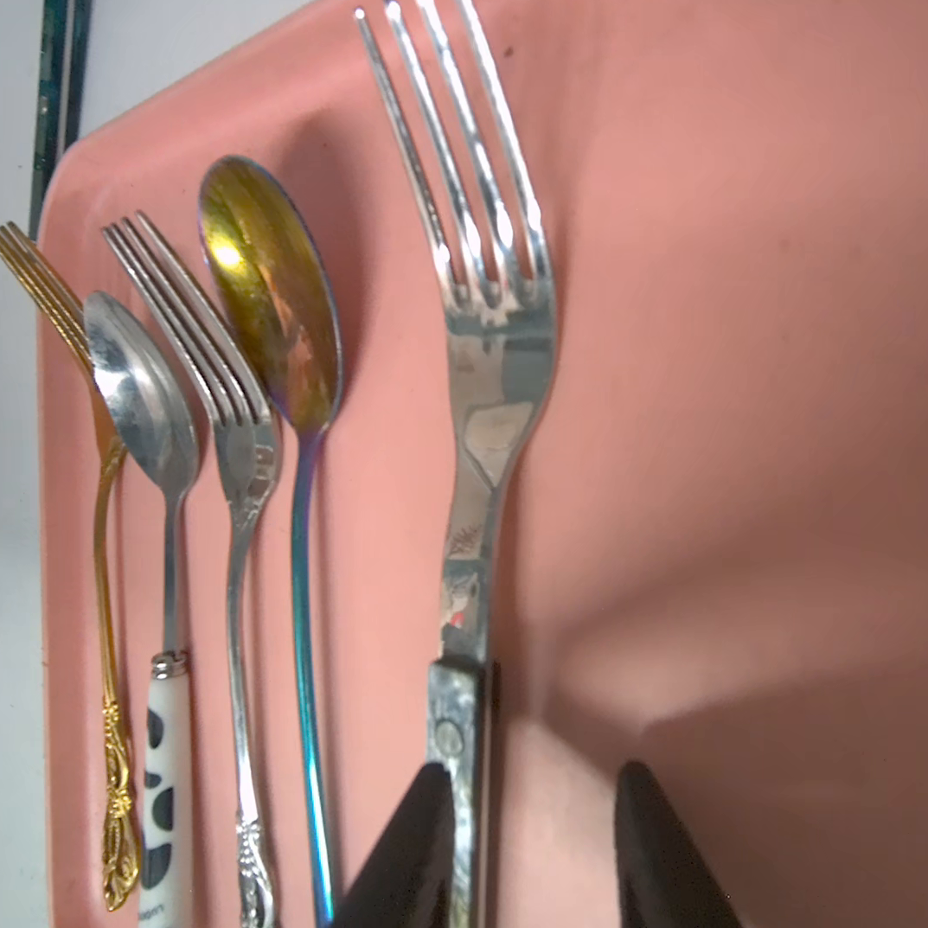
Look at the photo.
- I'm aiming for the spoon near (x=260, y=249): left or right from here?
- Left.
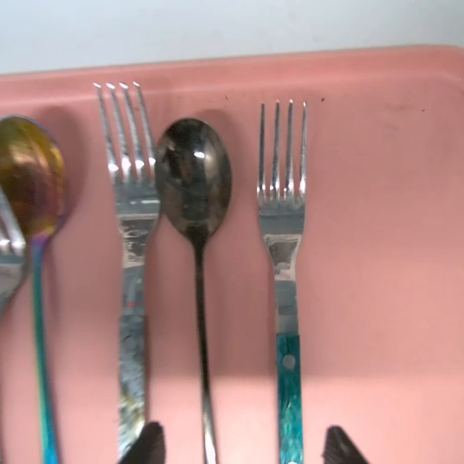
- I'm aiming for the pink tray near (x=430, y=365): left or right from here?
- Right.
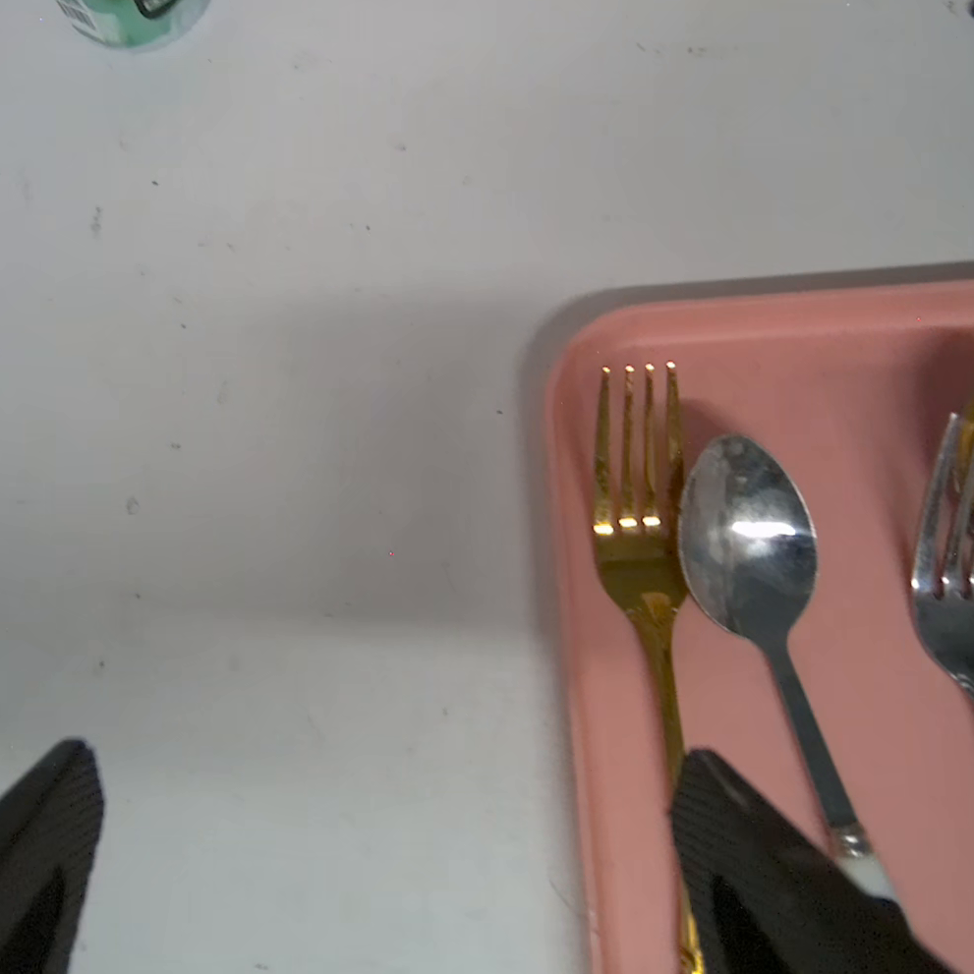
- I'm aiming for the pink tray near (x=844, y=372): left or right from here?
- Right.
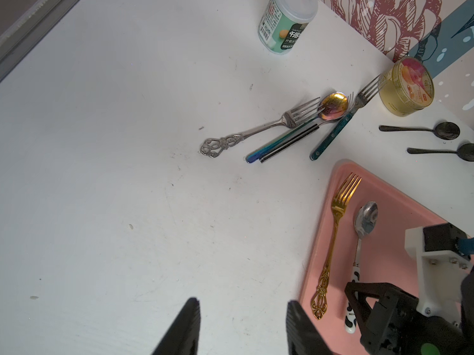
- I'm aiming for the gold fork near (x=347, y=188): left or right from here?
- Right.
